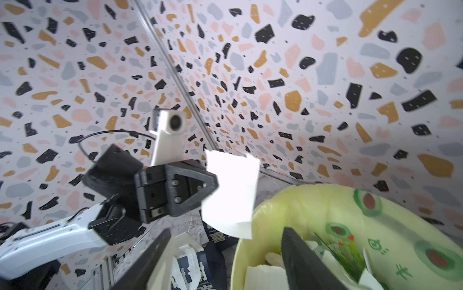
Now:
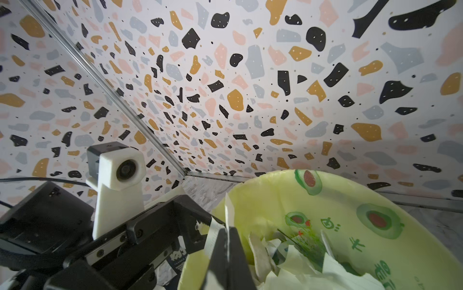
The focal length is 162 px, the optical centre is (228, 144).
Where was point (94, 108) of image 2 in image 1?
[156, 79]
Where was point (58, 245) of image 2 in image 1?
moved
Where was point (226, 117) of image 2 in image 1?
[277, 114]
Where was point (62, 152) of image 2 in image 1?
[127, 113]
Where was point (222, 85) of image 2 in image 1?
[283, 84]
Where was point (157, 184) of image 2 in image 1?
[194, 158]
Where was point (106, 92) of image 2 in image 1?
[167, 66]
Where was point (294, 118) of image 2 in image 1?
[352, 132]
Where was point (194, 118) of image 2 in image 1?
[243, 107]
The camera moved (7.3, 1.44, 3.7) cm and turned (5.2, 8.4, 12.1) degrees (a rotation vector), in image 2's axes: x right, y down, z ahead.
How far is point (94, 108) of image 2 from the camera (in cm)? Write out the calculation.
Same point in image 1: (156, 79)
Lens distortion: small, but non-square pixels can throw off triangulation
Depth ≈ 70.1 cm
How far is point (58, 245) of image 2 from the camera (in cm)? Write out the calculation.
Same point in image 1: it moved, so can't triangulate
Depth ≈ 15.9 cm
